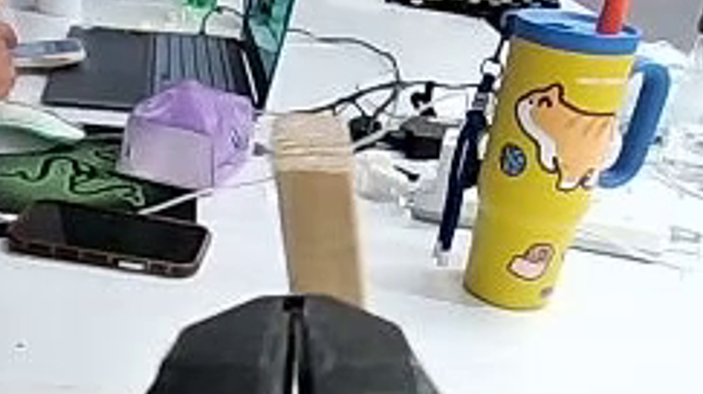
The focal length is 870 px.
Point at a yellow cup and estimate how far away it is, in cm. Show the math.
Position in the image: (568, 70)
Opposite edges: (542, 305), (594, 20)
Apparent size = √((594 - 542)² + (305 - 20)²) = 290 px
Real size ≈ 20.6 cm
Depth = focal length · real size / apparent size = 870 · 20.6 / 290 = 61.8 cm
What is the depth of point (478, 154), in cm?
65.5
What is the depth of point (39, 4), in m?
1.302
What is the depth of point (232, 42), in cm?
121.7
